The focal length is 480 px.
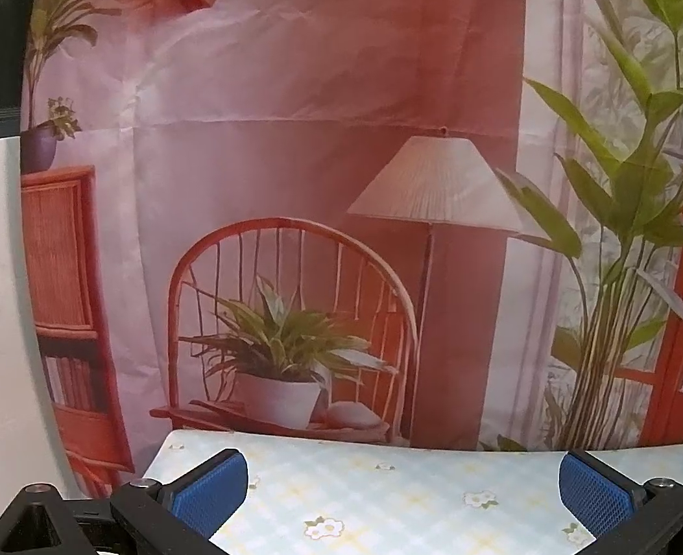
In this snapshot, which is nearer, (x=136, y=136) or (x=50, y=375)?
(x=136, y=136)

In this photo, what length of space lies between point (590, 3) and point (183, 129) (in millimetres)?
625

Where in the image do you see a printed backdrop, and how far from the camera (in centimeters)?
(346, 160), 66.7 centimeters

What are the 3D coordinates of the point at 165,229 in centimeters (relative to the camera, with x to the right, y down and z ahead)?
(-27.9, -8.1, 73.5)

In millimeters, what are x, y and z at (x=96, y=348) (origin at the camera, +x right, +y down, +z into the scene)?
(-454, 116, 807)

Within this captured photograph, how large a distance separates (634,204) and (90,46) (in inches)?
35.51

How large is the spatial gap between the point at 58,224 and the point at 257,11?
0.48 metres

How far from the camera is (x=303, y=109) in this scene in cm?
65.9

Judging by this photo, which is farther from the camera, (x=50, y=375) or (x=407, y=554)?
(x=50, y=375)

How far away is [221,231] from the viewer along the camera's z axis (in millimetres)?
720

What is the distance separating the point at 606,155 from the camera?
603 mm

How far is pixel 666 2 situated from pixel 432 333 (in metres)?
0.64

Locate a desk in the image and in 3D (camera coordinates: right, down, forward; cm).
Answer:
(397, 484), at (6.9, 26.8, 59.0)

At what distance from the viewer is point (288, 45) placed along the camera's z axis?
2.103ft

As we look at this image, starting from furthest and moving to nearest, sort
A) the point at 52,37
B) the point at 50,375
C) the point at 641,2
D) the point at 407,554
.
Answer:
the point at 50,375 > the point at 52,37 > the point at 641,2 > the point at 407,554

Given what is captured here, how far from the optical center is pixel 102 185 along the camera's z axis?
73.2 cm

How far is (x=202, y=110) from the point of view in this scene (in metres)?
0.68

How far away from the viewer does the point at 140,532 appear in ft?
0.24

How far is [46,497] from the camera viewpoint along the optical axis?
0.08m
